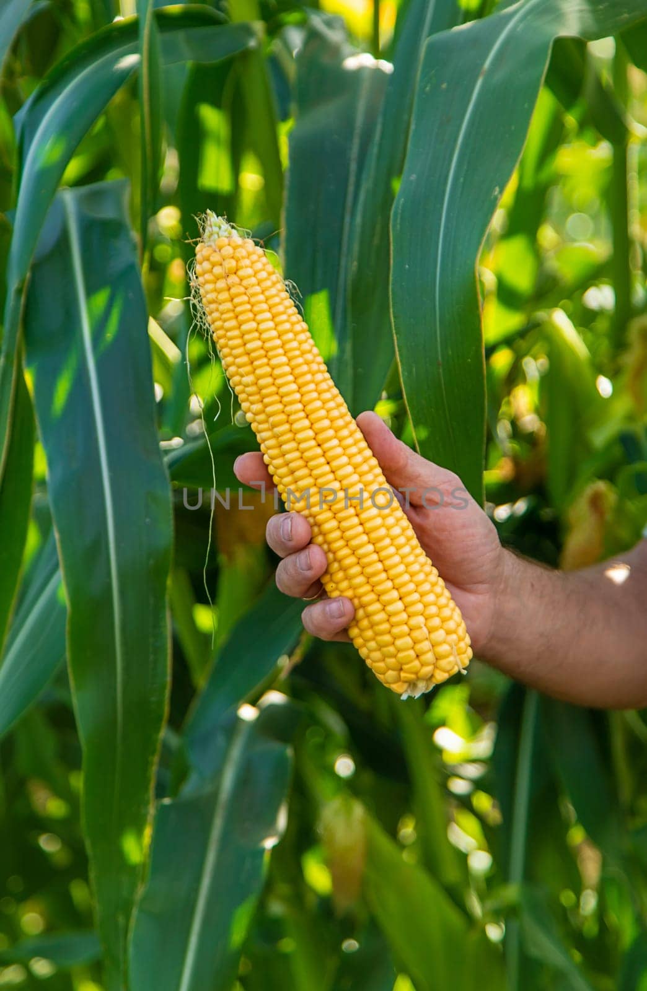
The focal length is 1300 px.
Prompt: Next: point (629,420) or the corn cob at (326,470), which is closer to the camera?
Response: the corn cob at (326,470)

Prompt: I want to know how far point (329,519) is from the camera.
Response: about 523 mm

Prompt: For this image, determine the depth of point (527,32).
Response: about 558 mm

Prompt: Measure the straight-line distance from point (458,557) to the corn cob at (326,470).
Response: about 98 mm

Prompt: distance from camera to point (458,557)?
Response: about 585 mm

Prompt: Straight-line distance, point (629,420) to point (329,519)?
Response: about 266 mm

